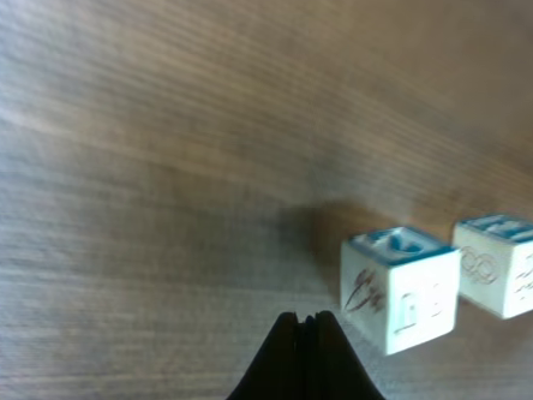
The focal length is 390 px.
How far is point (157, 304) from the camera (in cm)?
11.7
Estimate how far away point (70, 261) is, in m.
0.104
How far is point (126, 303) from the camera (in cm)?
11.3
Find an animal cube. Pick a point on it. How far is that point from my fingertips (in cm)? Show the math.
Where the fingertips would meet: pixel (306, 332), depth: about 9.5 cm
Animal cube: pixel (400, 269), depth: about 11.6 cm
Forward = object depth - fingertip depth = 11.6 - 9.5 = 2.1 cm
Right of the fingertips: about 2.8 cm
Down from the fingertips: about -1.1 cm
Distance = sqrt(forward^2 + right^2 + down^2) = sqrt(2.1^2 + 2.8^2 + (-1.1)^2) = 3.7 cm
